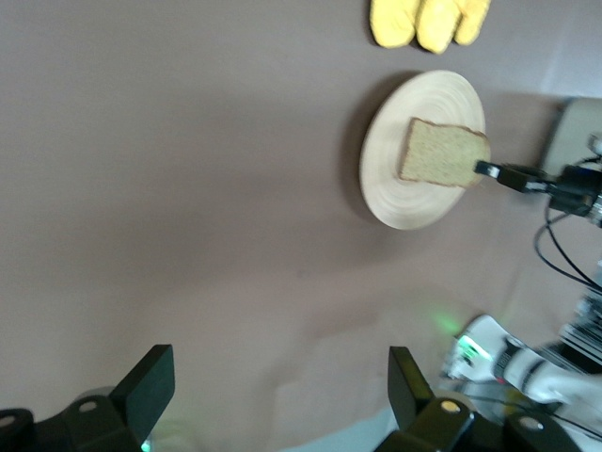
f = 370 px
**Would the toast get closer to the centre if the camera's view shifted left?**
no

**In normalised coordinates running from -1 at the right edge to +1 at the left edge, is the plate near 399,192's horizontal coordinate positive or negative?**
negative

